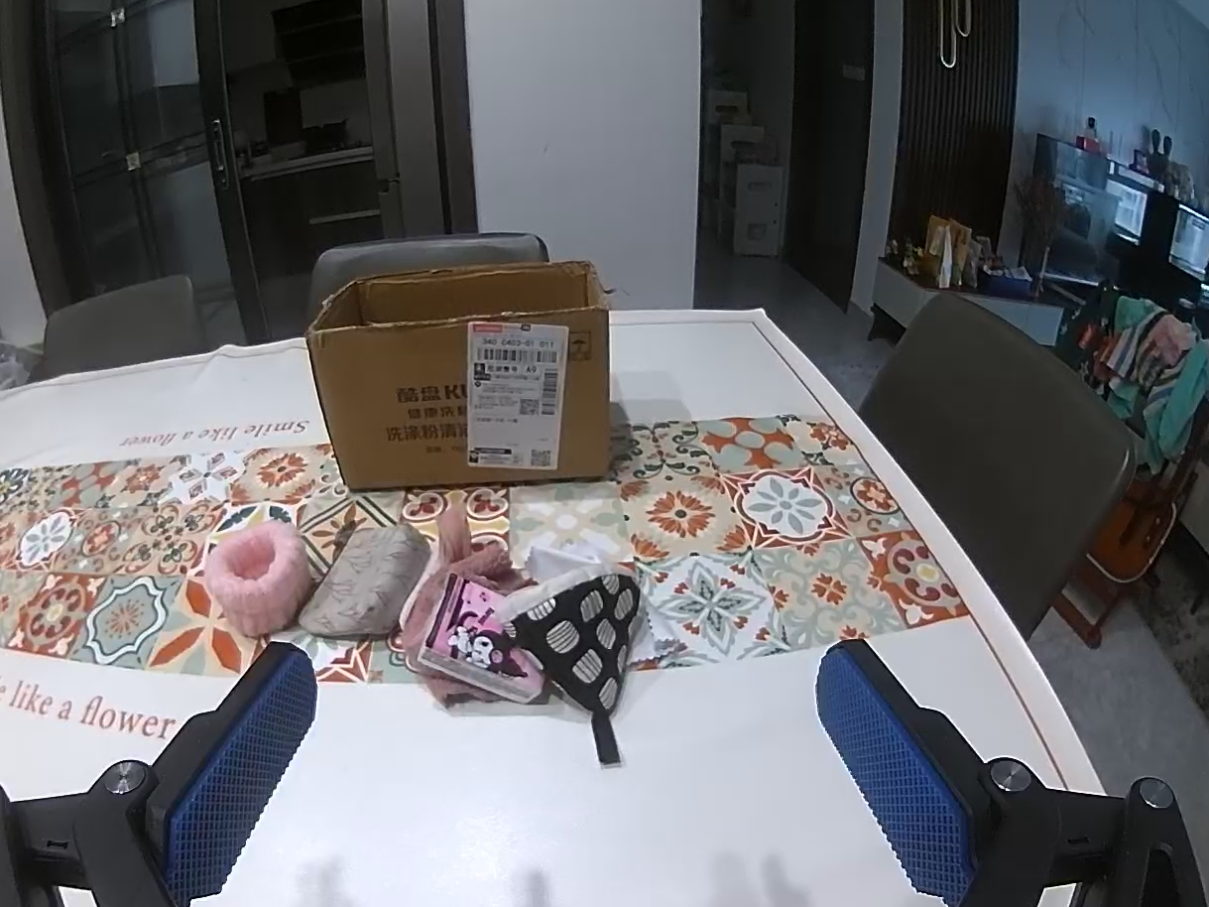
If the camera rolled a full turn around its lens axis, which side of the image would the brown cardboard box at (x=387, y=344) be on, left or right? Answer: left
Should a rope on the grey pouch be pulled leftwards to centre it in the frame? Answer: no
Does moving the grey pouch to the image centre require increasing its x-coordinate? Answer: yes
